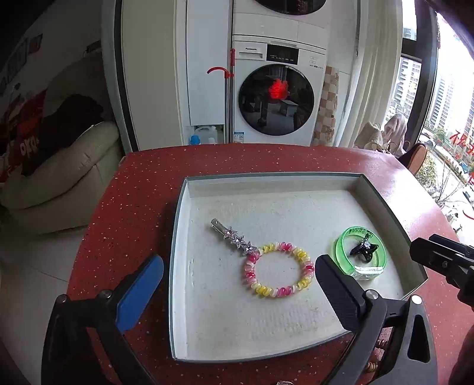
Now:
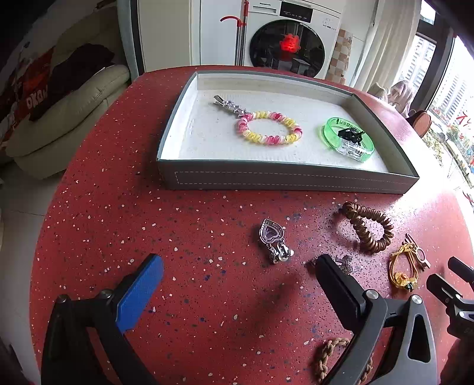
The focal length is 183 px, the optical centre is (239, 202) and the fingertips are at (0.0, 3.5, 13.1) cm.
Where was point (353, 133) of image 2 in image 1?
[366, 248]
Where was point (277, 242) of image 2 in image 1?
out of view
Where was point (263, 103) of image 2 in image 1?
[267, 222]
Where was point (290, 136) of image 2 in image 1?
[302, 282]
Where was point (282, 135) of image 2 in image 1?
[294, 283]
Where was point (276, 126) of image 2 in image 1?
[285, 262]
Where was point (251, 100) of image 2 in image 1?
[253, 219]
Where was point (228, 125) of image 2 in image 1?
[233, 269]
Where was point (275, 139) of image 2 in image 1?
[287, 290]
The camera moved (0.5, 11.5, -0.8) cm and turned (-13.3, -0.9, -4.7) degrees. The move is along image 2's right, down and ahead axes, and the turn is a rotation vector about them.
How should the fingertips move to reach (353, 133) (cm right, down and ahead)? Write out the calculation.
Match in image 1: (366, 248)
Lens distortion: too large to triangulate
Estimated depth ≈ 19.0 cm
Right of the camera ≈ 14.7 cm
Down from the camera ≈ -8.9 cm
From the fingertips = (right, down, depth) - fingertips = (14.7, -8.9, 19.0) - (0.0, 3.5, 13.1) = (14.7, -12.4, 5.9) cm
If I closed now, would that point be between the fingertips? no
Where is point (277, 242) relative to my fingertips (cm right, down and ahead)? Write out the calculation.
Match in image 1: out of view, so can't triangulate
Estimated depth ≈ 12.6 cm
Right of the camera = (x - centre x) · depth / focal length = (277 - 239) · 12.6 / 183 = 2.6 cm
Down from the camera = (y - centre y) · depth / focal length = (242 - 202) · 12.6 / 183 = 2.8 cm
From the fingertips = (right, down, depth) - fingertips = (2.6, 2.8, 12.6) - (0.0, 3.5, 13.1) = (2.6, -0.7, -0.5) cm
If I closed now, would that point be between the fingertips? maybe
